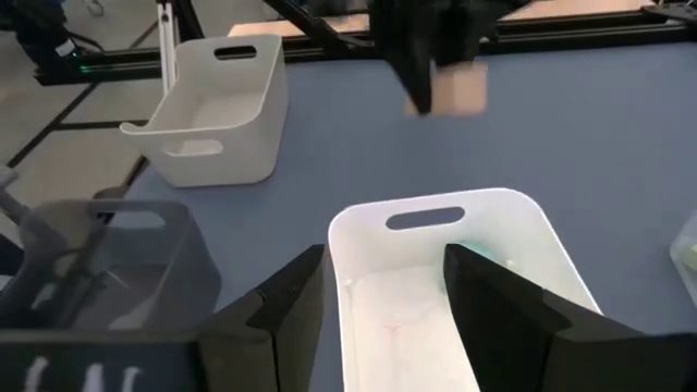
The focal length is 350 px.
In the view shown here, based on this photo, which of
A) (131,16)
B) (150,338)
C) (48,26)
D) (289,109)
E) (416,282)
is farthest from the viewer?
(131,16)

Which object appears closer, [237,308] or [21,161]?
[237,308]

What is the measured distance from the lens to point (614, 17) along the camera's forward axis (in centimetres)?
50.0

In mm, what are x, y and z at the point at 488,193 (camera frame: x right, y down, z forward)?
(93, -4, 235)

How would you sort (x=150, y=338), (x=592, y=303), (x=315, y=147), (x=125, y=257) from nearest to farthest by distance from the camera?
1. (x=150, y=338)
2. (x=592, y=303)
3. (x=125, y=257)
4. (x=315, y=147)

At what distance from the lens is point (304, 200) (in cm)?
35.7

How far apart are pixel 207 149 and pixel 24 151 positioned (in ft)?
7.158

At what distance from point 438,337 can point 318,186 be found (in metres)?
0.187

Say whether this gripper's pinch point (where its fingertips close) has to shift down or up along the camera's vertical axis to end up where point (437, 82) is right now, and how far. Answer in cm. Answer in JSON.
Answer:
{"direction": "up", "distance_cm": 10.8}

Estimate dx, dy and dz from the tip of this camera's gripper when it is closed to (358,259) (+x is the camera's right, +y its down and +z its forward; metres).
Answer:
(-0.004, 0.028, 0.158)

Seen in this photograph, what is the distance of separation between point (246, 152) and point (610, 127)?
1.273ft

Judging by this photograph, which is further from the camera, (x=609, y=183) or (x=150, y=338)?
(x=609, y=183)

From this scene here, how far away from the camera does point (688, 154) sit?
1.128 ft

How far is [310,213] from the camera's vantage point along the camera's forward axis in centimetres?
34.4

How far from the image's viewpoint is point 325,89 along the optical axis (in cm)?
48.4

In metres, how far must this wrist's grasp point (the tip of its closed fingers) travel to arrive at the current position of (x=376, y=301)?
0.177

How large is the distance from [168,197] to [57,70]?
15.55 inches

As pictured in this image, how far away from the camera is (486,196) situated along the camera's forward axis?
0.237 metres

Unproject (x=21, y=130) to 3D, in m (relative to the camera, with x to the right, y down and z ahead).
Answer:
(-1.890, -0.395, 2.004)

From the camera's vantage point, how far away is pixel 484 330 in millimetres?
80

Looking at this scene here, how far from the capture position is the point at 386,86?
1.557ft

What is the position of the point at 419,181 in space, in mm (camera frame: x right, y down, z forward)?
(71, -18, 357)

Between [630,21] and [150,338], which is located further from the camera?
[630,21]

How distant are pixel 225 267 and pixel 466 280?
26.9 cm

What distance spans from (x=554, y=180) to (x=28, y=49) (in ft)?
2.472

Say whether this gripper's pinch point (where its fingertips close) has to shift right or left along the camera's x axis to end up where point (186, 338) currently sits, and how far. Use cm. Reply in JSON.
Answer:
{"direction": "left", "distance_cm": 2.6}

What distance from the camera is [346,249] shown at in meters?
0.242
